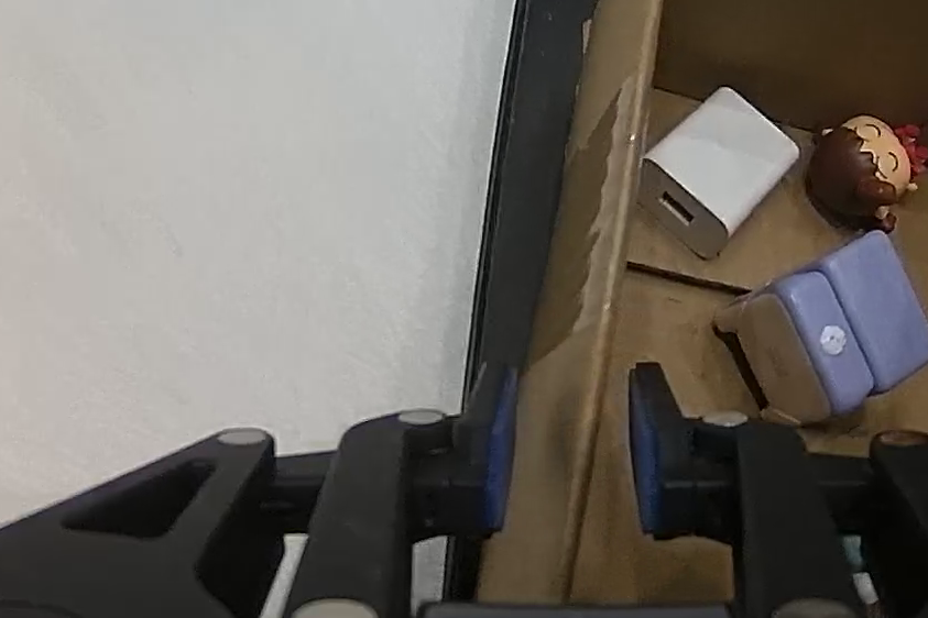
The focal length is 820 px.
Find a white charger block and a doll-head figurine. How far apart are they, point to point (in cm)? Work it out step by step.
White charger block: at (721, 162), depth ~ 25.1 cm
Doll-head figurine: at (861, 172), depth ~ 25.4 cm
Offset in the image plane ~ 4.7 cm
Depth offset = 25.4 - 25.1 = 0.3 cm
Straight-line distance = sqrt(offset in the image plane**2 + depth offset**2) = sqrt(4.7**2 + 0.3**2) = 4.7 cm
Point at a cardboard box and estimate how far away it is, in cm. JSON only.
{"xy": [782, 2], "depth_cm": 24.3}
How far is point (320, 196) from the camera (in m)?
0.26
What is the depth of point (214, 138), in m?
0.26
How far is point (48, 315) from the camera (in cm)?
22.5
